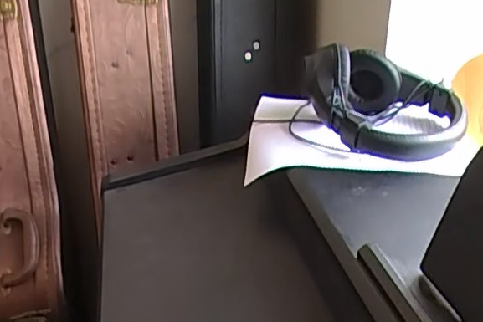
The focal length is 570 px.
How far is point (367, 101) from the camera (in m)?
0.622
